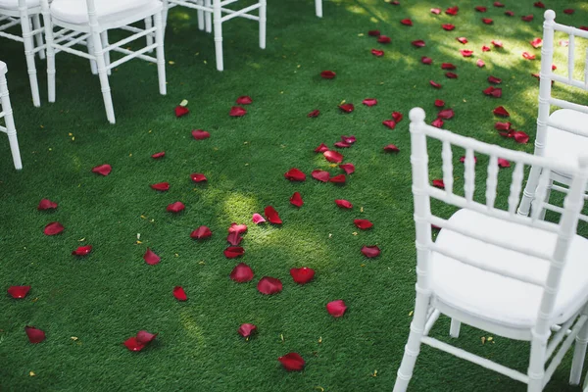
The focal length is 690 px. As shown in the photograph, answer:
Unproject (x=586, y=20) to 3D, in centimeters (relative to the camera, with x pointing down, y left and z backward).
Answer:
(-121, -201, -477)

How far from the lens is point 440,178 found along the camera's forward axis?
3.11 meters

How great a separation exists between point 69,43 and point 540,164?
2937 millimetres

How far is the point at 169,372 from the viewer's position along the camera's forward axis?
2.16 metres

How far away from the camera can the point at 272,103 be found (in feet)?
12.2

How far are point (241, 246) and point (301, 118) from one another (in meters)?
1.10

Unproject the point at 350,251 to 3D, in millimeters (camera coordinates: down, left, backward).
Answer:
(213, -217, -2668)

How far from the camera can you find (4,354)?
2.22 metres

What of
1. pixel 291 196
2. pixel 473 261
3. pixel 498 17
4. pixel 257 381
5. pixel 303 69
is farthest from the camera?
pixel 498 17

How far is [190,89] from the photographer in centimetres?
384

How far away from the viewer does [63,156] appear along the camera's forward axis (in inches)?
127

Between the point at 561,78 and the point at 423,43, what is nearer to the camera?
the point at 561,78

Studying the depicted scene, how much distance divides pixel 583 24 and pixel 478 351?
325 centimetres

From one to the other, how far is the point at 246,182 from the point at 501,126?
1.34 m

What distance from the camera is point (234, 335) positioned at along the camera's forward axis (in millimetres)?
2301

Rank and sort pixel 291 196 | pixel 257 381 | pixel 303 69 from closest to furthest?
pixel 257 381 < pixel 291 196 < pixel 303 69

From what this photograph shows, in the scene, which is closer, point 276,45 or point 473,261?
point 473,261

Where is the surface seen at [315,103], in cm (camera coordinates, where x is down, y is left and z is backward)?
(-50, -11, -371)

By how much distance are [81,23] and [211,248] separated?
1414 mm

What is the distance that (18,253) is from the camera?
264 cm

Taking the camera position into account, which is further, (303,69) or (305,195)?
(303,69)

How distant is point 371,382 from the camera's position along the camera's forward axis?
215cm

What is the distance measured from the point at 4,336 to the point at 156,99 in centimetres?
176
